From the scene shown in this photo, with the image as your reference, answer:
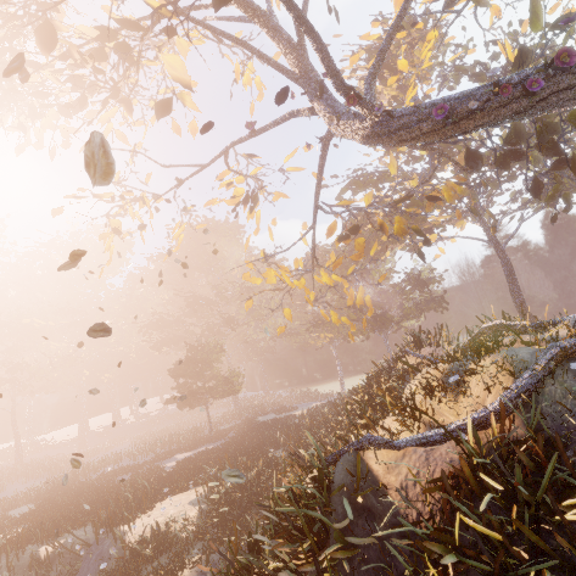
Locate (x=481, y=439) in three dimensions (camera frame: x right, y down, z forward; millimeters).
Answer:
(3087, 2382, 6337)

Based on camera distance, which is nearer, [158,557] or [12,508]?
[158,557]

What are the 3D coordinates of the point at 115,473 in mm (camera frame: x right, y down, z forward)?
(-14265, 15140, 33105)

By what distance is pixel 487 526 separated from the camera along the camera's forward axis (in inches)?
199

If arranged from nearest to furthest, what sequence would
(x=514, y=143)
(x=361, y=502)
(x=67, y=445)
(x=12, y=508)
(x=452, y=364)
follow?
(x=361, y=502) < (x=452, y=364) < (x=514, y=143) < (x=12, y=508) < (x=67, y=445)

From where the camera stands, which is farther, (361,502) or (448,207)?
(448,207)

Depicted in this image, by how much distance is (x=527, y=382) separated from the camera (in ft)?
21.6

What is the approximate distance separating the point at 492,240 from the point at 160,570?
108 ft

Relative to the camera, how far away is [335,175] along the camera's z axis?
111ft

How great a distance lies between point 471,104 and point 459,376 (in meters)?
6.18

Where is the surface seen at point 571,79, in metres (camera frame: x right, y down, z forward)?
(5.64, -4.16, 7.51)

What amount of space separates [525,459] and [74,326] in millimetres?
63350

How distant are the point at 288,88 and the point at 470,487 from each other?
21.5 ft

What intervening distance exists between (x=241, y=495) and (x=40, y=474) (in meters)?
42.4

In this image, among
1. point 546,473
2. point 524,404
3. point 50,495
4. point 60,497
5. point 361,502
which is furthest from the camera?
point 50,495

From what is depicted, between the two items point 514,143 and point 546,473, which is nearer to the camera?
point 546,473

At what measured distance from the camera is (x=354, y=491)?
597 cm

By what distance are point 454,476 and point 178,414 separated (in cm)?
7838

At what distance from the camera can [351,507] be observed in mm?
5850

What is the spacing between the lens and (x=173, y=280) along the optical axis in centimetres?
5431

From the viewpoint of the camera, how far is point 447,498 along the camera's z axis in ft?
16.6

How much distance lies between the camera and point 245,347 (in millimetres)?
72423

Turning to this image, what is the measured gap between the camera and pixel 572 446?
506 centimetres
